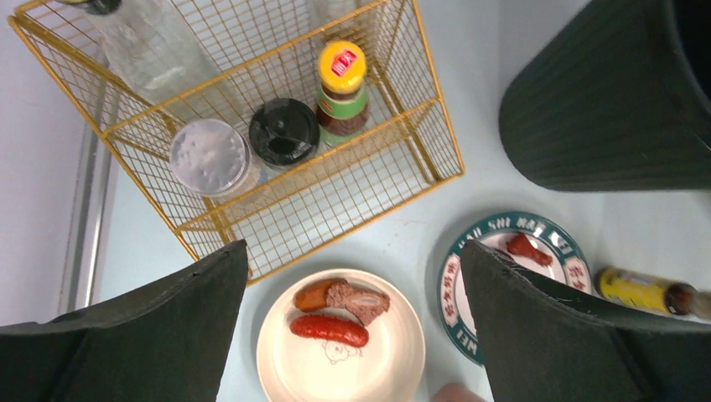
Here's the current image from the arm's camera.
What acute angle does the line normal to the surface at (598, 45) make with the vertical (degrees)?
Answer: 84 deg.
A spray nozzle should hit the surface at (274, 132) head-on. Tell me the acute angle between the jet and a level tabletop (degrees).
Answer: 88 deg.
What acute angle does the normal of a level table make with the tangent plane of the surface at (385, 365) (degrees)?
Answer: 84 deg.
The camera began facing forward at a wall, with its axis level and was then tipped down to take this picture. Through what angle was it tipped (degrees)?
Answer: 85 deg.
